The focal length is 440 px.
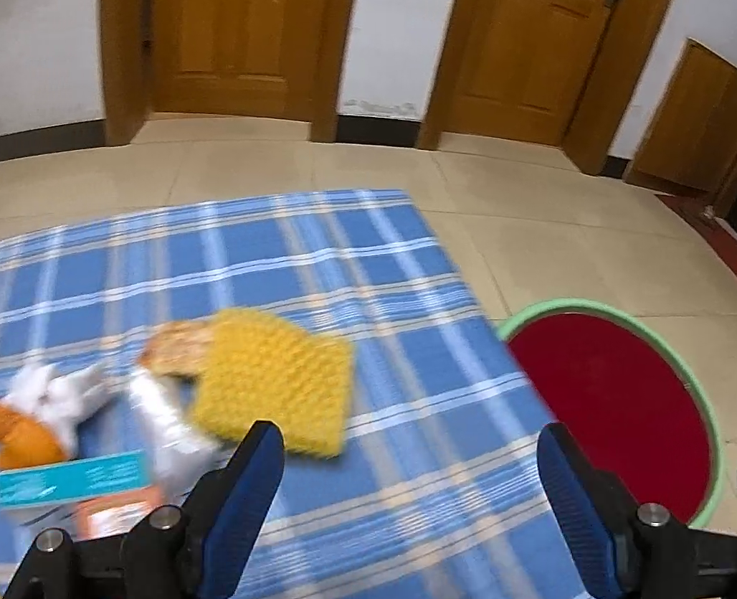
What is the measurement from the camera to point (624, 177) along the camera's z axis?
201.7cm

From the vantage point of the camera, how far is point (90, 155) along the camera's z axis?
1521mm

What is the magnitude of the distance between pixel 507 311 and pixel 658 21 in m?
1.591

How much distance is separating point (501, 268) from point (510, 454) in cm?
112.0

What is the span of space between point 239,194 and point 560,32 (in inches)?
64.23

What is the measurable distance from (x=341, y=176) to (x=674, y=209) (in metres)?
1.794

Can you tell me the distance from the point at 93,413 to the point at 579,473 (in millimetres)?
252

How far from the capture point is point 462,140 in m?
1.961

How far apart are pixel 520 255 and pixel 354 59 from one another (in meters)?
0.963

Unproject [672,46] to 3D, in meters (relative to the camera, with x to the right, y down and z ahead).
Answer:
(1.385, -1.227, 1.455)

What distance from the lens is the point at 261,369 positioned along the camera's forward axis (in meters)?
0.232

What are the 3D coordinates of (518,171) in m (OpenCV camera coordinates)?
(0.658, -0.575, 1.825)

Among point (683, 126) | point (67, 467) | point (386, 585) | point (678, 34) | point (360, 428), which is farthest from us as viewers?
point (683, 126)

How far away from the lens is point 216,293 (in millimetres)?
314

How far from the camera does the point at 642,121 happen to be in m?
1.774

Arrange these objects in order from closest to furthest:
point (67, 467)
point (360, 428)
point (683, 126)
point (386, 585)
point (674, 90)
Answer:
point (67, 467)
point (386, 585)
point (360, 428)
point (674, 90)
point (683, 126)

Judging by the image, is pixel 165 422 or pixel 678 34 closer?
pixel 165 422

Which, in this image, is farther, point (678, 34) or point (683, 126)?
point (683, 126)

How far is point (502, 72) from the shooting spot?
1.808 m

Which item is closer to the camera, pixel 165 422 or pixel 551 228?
pixel 165 422

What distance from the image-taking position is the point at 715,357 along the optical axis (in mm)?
1147

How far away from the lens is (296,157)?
1.624 metres

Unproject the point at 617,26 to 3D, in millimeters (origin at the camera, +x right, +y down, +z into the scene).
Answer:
(1156, -1348, 1577)
